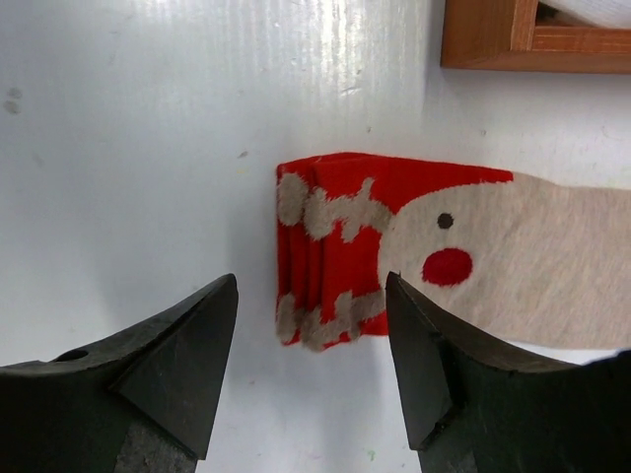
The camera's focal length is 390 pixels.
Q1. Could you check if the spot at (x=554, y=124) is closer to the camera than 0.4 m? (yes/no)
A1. yes

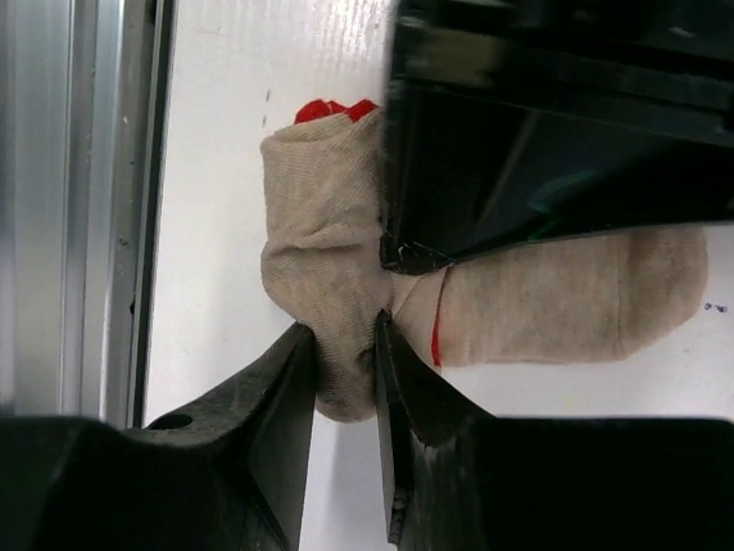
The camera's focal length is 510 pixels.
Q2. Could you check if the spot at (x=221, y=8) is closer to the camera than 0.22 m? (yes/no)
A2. yes

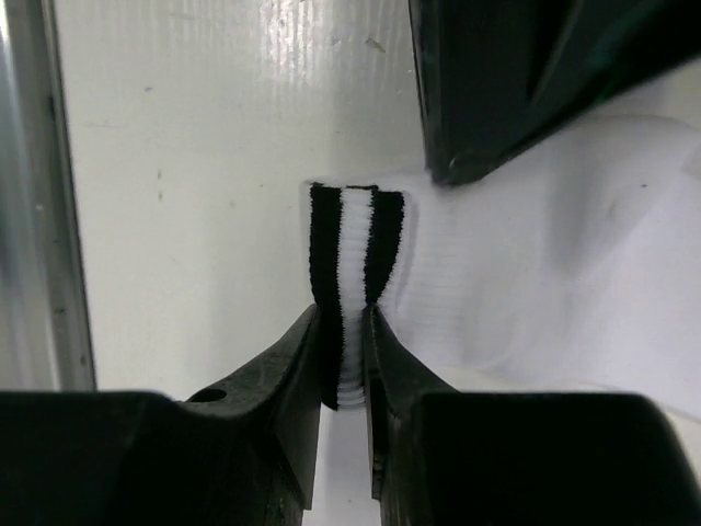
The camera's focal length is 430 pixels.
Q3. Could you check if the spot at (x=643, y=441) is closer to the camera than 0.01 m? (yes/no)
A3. no

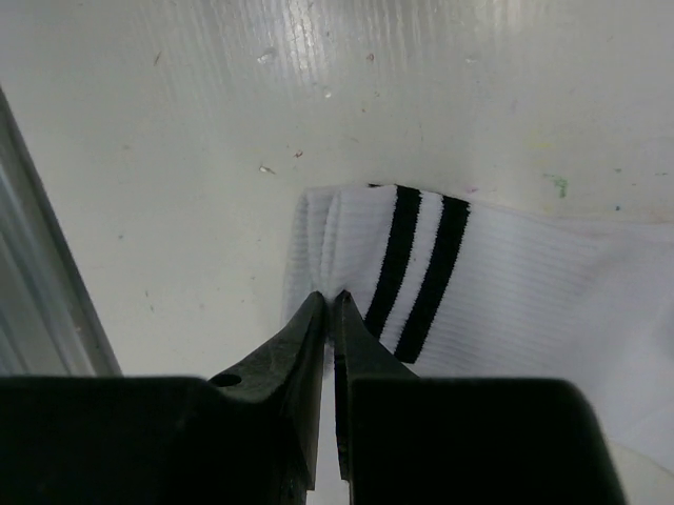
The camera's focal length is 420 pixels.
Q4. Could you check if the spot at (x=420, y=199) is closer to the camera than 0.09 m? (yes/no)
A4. no

